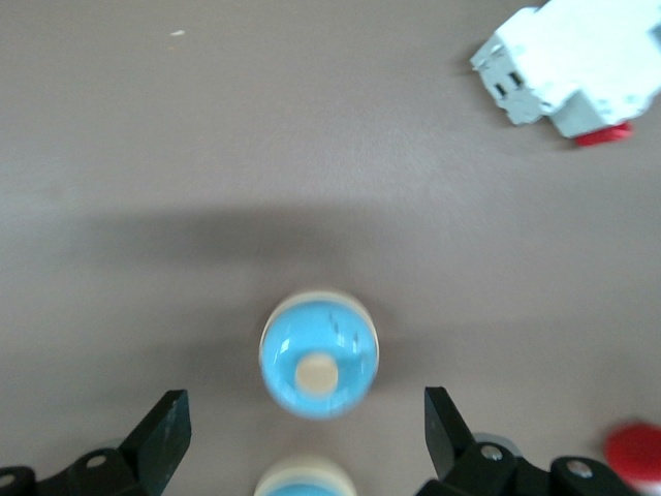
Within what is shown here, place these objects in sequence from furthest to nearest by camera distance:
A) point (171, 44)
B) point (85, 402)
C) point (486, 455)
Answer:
point (85, 402)
point (171, 44)
point (486, 455)

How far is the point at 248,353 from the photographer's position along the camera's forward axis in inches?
8.74

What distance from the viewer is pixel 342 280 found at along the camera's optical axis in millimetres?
216

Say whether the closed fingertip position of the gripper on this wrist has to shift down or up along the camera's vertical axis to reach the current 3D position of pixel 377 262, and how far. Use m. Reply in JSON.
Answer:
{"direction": "up", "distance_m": 0.053}

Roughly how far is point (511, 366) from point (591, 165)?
0.378ft

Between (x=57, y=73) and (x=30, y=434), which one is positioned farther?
(x=30, y=434)

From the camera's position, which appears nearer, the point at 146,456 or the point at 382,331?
the point at 146,456

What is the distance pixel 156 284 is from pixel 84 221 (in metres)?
0.051

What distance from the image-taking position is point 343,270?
216 millimetres

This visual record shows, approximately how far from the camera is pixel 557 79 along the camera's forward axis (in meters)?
0.168

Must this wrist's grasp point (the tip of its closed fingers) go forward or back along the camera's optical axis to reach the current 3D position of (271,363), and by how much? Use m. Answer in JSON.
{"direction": "forward", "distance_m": 0.025}

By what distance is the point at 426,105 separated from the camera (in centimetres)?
20.5

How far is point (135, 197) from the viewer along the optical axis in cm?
21.2

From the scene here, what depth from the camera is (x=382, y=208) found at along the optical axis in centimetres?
21.1

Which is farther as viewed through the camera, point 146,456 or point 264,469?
point 264,469

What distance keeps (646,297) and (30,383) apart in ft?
1.136

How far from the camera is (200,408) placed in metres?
0.226

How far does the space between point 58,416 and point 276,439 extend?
4.97 inches

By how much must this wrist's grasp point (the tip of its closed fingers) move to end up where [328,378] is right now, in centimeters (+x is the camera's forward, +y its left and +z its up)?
(2.2, -0.9, 0.0)

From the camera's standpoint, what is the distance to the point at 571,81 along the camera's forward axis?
169 mm

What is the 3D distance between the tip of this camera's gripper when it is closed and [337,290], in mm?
66

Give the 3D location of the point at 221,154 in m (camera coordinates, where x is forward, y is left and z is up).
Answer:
(0.209, 0.058, 0.050)

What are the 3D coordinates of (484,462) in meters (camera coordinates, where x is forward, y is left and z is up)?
(0.100, -0.038, -0.054)

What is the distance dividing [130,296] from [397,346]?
0.149 m

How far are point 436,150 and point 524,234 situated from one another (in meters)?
0.065

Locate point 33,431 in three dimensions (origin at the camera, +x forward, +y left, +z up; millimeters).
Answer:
(229, 173, -105)

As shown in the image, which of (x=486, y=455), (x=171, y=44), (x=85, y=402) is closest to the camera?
(x=486, y=455)
